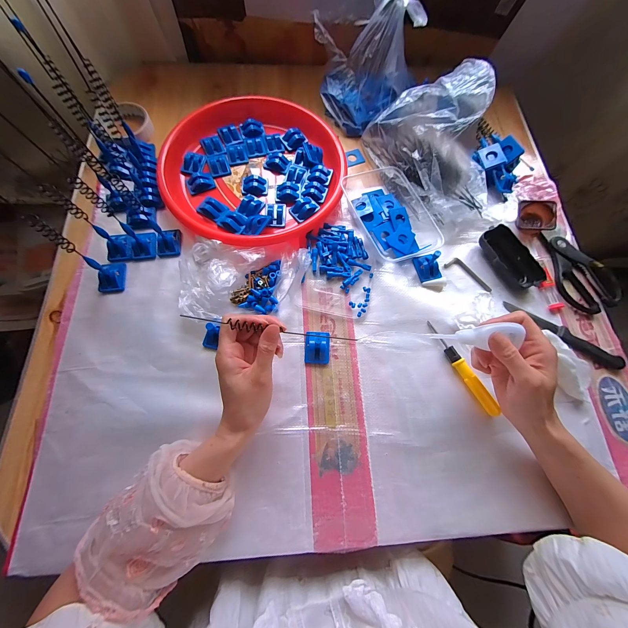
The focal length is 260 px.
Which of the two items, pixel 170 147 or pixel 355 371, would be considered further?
pixel 170 147

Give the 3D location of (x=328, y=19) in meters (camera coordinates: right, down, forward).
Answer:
(0.026, -0.519, 0.464)

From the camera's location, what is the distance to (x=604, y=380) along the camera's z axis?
387 mm

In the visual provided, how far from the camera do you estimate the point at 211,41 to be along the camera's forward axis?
1.787 feet

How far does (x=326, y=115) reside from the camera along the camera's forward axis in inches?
20.44

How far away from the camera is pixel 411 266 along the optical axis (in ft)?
1.401

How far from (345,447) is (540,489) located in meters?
0.242

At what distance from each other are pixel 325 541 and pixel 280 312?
0.939 feet

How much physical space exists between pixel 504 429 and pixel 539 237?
32.9 cm

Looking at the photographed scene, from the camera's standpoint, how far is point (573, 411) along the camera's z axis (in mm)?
372

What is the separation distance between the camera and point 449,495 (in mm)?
325

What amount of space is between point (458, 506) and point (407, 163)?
0.502m

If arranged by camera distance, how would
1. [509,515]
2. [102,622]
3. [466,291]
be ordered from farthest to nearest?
[466,291]
[509,515]
[102,622]

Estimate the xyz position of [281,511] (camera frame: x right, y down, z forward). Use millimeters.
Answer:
(-38, 232, 311)

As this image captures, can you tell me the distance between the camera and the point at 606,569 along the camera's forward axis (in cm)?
24.1

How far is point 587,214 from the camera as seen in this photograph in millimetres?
957

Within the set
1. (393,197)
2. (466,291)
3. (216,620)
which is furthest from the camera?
(393,197)

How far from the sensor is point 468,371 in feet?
1.185

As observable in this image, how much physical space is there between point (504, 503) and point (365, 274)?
341mm

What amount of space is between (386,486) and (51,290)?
53.1 cm

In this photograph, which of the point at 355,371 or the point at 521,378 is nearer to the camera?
the point at 521,378

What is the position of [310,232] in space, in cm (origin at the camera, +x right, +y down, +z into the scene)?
(-0.5, -13.3, 43.1)
